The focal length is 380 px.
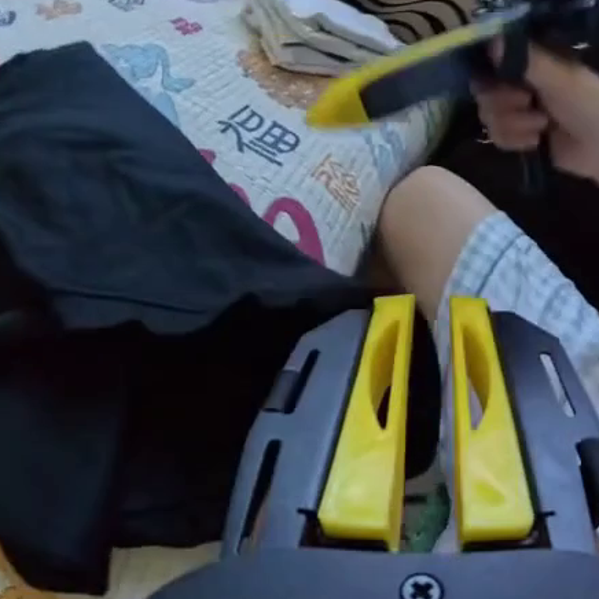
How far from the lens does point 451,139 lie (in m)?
0.804

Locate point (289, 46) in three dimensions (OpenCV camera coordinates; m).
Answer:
(-0.041, -0.380, 0.527)

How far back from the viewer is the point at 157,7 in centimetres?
49.9

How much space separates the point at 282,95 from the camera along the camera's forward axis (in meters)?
0.500

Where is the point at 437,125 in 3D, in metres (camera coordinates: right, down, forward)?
(0.289, -0.394, 0.774)

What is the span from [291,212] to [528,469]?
1.199 ft

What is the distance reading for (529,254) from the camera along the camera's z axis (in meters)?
0.351

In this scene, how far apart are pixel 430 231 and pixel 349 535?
406 millimetres

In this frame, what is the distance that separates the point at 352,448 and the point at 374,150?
0.518m

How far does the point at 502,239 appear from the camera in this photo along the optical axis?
1.218ft

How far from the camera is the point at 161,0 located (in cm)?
51.2

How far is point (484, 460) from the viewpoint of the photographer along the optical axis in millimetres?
65

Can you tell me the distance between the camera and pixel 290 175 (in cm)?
42.7

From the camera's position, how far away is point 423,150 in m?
0.705

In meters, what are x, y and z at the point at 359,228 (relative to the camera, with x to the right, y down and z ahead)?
(0.071, -0.087, 0.467)

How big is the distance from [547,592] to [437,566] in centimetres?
1.7

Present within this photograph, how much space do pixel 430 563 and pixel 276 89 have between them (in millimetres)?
564
